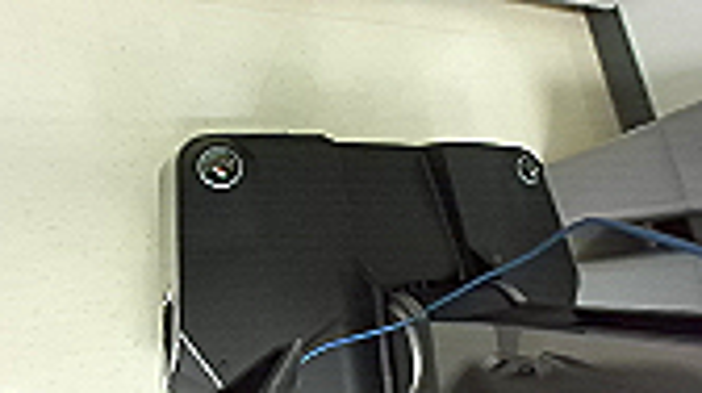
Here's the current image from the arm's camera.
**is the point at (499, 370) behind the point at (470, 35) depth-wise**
no

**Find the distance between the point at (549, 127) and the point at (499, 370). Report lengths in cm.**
About 111.6 cm, straight-line.

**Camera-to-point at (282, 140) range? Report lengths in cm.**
I'd say 52.6 cm.

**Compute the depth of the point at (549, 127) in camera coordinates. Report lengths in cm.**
It's 120.4 cm away.

